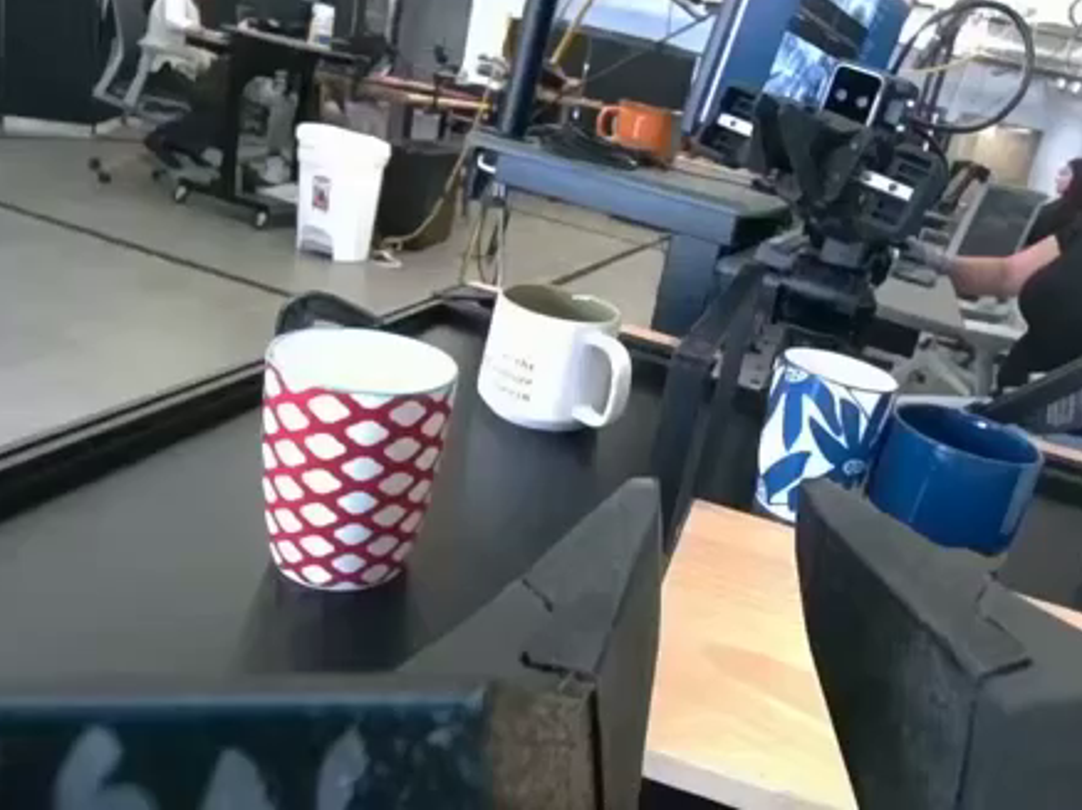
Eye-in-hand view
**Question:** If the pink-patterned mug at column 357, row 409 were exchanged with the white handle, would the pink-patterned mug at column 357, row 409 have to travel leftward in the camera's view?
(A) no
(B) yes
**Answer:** A

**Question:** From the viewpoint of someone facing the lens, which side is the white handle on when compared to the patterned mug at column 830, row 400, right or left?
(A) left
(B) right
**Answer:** B

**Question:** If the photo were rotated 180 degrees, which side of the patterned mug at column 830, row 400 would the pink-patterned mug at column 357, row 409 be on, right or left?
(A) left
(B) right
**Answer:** B

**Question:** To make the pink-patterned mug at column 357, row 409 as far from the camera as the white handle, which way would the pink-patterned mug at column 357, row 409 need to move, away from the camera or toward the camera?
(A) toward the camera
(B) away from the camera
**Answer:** B

